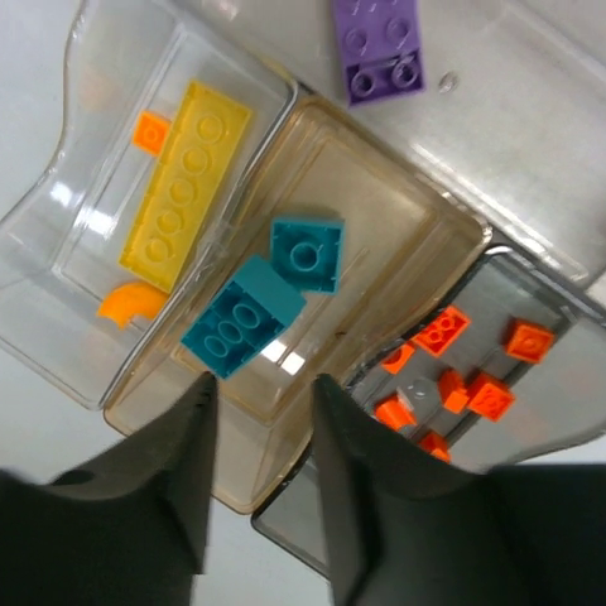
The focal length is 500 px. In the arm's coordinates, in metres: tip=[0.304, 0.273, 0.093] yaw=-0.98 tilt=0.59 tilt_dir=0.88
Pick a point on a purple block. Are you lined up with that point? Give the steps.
Purple block: pixel (375, 30)
Where the gripper would land: (291, 323)
Error right in the image: about 0.029 m
Error up in the image: about 0.113 m
Image right, in the arm's axes = (cos(yaw), sin(yaw)) = (cos(-0.98), sin(-0.98)) = (0.557, -0.830)
Image up, in the arm's axes = (-sin(yaw), cos(yaw)) = (0.830, 0.557)
Move = error right * image right + error up * image up = 0.029 * (0.557, -0.830) + 0.113 * (0.830, 0.557) = (0.110, 0.039) m
New position = tip + move = (0.304, 0.273) + (0.110, 0.039) = (0.414, 0.312) m
Distance to move = sqrt(0.110^2 + 0.039^2) = 0.117 m
Lined up (within 0.02 m)? 0.117 >= 0.02, so no
